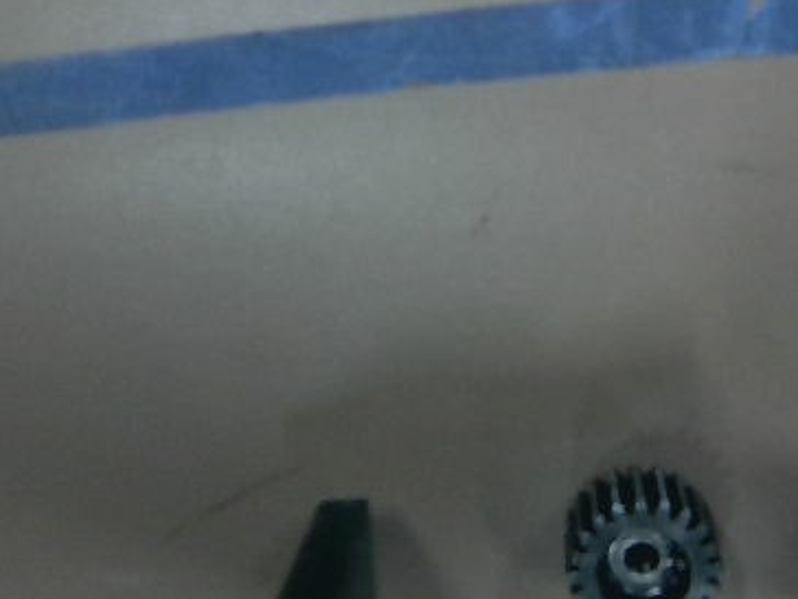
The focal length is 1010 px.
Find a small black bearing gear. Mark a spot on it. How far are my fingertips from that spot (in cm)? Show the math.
Where the fingertips would meet: at (610, 536), depth ≈ 16.0 cm
Small black bearing gear: at (641, 536), depth ≈ 14.3 cm
Forward = object depth − fingertip depth = 14.3 − 16.0 = -1.7 cm
Right of the fingertips ≈ 0.3 cm
Down from the fingertips ≈ -0.6 cm
Total distance = √(forward² + right² + down²) = √((-1.7)² + 0.3² + (-0.6)²) = 1.8 cm
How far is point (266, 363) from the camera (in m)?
0.146
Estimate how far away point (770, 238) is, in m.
0.142
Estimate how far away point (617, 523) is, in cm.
14.2
